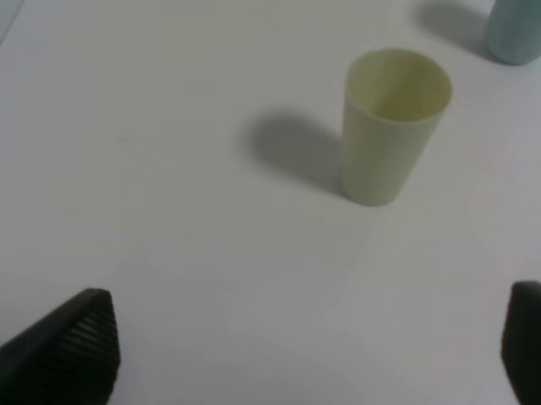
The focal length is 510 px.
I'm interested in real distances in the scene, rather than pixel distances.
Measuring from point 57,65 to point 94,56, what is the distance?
0.106 ft

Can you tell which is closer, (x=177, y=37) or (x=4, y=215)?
(x=4, y=215)

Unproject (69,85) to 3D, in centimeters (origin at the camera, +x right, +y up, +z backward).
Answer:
(-17.6, 10.3, -44.3)

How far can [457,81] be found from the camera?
46.9cm

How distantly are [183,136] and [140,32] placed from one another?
151mm

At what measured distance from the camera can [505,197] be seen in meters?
0.386

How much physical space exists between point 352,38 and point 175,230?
27.5 centimetres

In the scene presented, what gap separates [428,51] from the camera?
49.4 cm

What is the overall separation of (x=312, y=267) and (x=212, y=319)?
0.243ft

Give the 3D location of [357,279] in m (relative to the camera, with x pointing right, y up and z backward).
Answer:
(0.054, -0.049, -0.336)

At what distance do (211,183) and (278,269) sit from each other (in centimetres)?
8.8

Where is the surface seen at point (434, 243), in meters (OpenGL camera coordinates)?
(0.111, -0.026, -0.357)

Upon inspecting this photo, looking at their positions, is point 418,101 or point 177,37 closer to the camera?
point 418,101

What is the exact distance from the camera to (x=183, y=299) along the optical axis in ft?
1.055

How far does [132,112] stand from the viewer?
16.74 inches

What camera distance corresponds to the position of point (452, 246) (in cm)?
35.5

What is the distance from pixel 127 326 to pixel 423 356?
177 mm

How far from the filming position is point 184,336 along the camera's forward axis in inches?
12.07

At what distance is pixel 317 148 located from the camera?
1.342 ft

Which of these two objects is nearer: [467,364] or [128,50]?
[467,364]

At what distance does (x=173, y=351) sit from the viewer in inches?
11.84
